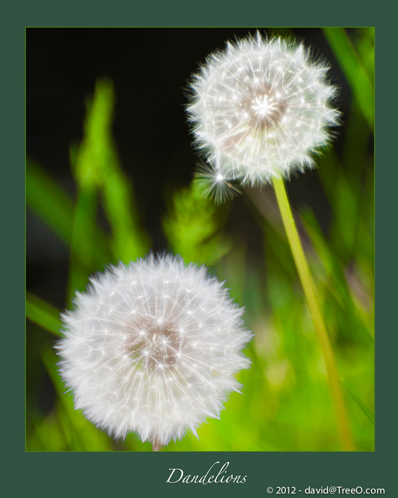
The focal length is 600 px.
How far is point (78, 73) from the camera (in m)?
0.172
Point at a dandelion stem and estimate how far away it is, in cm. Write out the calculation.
Location: (315, 312)
Opposite edges: (275, 177), (352, 450)
Size in the image = sqrt((352 - 275)^2 + (450 - 177)^2) = 284 px
True size: about 7.9 cm
Depth = focal length * true size / size in the image = 600 * 7.9 / 284 = 16.7 cm
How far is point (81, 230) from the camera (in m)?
0.172
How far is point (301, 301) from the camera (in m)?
0.170
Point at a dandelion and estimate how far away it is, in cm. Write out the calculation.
Location: (266, 141)
Opposite edges: (243, 39), (346, 447)
Size in the image = sqrt((346 - 243)^2 + (447 - 39)^2) = 421 px
True size: about 11.6 cm
Depth = focal length * true size / size in the image = 600 * 11.6 / 421 = 16.5 cm
